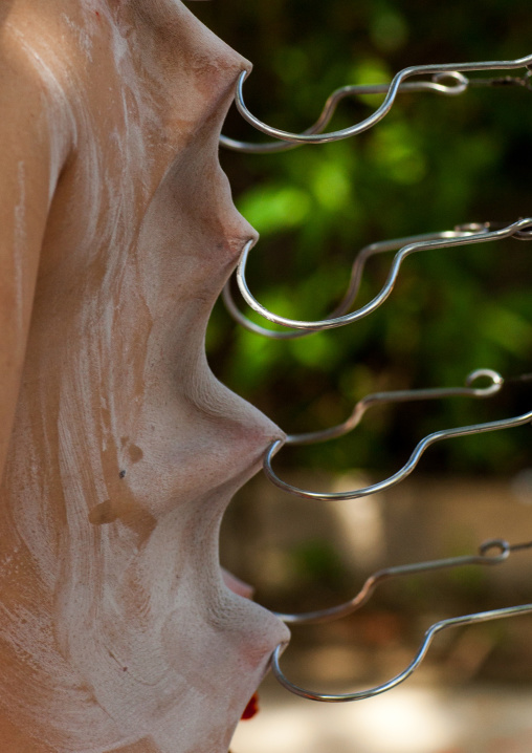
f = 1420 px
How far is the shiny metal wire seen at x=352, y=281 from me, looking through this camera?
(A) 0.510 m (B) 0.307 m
(A) 0.510 m
